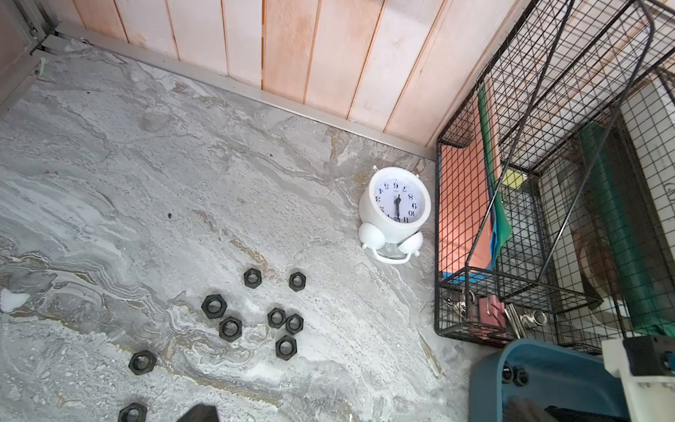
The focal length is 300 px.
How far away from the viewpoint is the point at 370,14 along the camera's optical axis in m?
0.385

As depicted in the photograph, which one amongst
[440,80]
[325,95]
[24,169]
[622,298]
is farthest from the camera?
[325,95]

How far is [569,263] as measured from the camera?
389mm

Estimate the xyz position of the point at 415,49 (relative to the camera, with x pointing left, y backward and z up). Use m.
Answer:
(-0.103, -0.405, 0.193)

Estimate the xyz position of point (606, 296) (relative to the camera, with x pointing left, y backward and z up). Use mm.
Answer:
(-388, -398, -114)

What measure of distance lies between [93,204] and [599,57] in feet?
1.916

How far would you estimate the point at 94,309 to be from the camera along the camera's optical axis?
0.293m

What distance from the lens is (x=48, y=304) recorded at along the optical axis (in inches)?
11.37

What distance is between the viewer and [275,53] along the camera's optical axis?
1.464 ft

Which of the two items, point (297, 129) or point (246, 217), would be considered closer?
point (246, 217)

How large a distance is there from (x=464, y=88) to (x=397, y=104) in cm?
9.6

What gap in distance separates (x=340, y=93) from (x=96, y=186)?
0.322m

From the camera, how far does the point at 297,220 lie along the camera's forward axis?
1.245ft

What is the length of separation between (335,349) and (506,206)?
0.341 m

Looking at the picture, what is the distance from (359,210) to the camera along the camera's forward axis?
0.400 metres

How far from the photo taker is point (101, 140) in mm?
374

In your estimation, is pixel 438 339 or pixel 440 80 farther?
pixel 440 80

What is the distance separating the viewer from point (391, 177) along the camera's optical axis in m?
0.403

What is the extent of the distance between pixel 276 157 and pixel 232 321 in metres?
0.204

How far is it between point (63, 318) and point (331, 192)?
0.951 ft

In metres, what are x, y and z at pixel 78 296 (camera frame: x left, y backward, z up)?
(0.238, -0.296, -0.075)

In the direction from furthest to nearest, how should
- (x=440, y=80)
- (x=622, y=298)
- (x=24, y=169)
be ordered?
(x=440, y=80), (x=24, y=169), (x=622, y=298)

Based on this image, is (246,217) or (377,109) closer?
(246,217)
